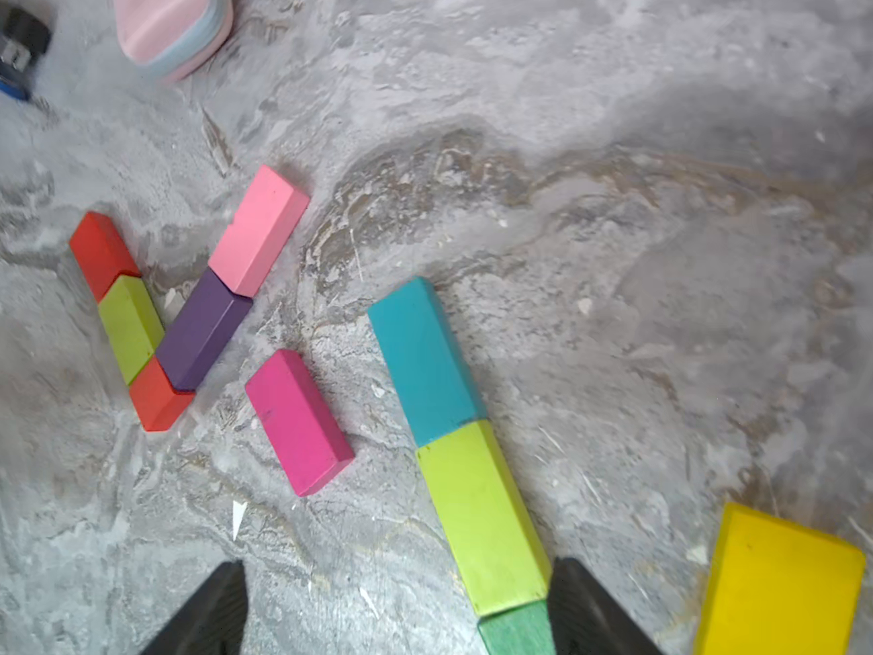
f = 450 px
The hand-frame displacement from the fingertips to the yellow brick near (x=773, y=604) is 10.6 cm to the right, 3.5 cm down and 2.1 cm forward.
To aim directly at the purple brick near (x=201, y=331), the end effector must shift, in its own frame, down.
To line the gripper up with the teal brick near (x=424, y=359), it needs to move 0.7 cm to the right.
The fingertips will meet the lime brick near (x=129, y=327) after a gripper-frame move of 16.8 cm to the left, 3.3 cm down and 18.2 cm forward.
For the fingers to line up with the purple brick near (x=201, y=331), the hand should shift 11.1 cm to the left.
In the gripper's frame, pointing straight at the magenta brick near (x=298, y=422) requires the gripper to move down.
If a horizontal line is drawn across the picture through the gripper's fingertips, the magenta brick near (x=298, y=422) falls above it.
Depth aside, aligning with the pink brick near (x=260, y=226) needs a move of 7.6 cm to the left and 2.8 cm up.
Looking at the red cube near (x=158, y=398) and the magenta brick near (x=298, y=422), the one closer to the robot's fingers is the magenta brick.
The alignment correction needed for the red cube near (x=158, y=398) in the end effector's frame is 13.9 cm to the left and 5.8 cm down.
